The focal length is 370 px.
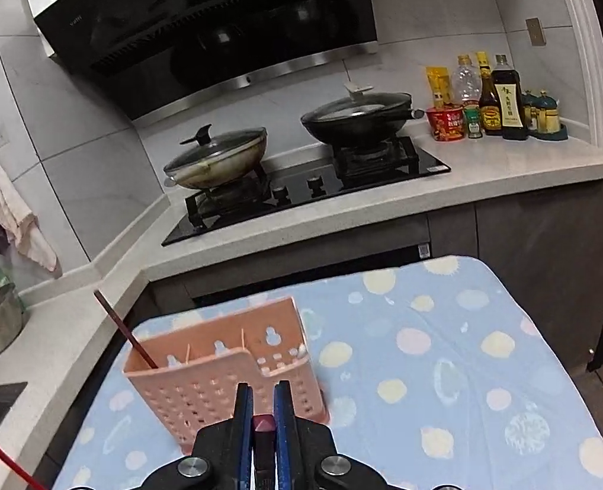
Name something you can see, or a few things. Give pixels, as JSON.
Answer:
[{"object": "maroon chopstick", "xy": [263, 489]}]

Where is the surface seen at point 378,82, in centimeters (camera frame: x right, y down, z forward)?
(27.9, -58.2, 119.3)

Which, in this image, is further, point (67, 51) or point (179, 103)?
point (179, 103)

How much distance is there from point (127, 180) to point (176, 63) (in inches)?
16.74

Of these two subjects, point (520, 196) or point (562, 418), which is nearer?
point (562, 418)

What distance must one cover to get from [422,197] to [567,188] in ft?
1.338

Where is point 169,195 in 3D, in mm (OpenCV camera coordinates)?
(-512, -205, 1372)

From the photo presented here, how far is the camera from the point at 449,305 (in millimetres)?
501

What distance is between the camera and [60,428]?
0.440m

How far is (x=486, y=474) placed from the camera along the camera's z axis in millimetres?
264

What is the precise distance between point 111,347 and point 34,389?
0.186 metres

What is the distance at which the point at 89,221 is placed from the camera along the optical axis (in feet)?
2.863

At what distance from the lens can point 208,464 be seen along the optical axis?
66 millimetres

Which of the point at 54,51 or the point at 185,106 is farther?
the point at 185,106

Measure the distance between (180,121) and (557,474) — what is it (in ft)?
4.588

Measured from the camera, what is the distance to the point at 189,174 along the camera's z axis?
943 millimetres

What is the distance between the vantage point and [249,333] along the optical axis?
0.379 m

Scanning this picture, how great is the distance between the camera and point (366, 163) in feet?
3.273
